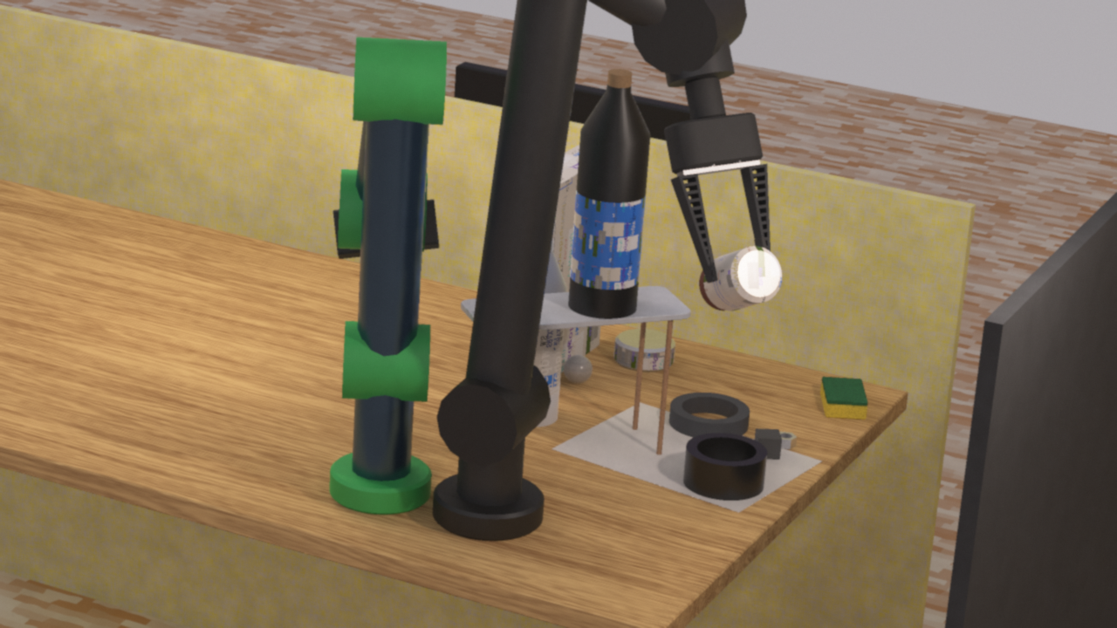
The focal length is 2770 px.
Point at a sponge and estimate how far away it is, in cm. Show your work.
Position in the image: (844, 398)
Edge pixels: (822, 396), (867, 399)
Span in the image = sqrt((867 - 822)^2 + (399 - 396)^2) = 45 px
Real span: about 6.2 cm
Distance = focal length * real span / span in the image = 2770 * 6.2 / 45 = 381.6 cm
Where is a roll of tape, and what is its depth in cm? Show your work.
Position in the image: (709, 406)
Edge pixels: (669, 415), (749, 415)
Span in the image = 749 - 669 = 80 px
Real span: about 10.7 cm
Distance = focal length * real span / span in the image = 2770 * 10.7 / 80 = 370.5 cm
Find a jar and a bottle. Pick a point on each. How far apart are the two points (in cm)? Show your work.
Jar: pixel (743, 279), depth: about 311.8 cm
Bottle: pixel (610, 205), depth: about 344.3 cm
Difference across the image: about 17.3 cm
Depth difference = 344.3 - 311.8 = 32.5 cm
Total distance = sqrt(difference across the image^2 + depth difference^2) = sqrt(17.3^2 + 32.5^2) = 36.8 cm
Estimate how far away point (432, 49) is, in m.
3.15
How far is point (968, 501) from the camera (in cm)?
291.2
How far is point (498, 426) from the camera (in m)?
3.28
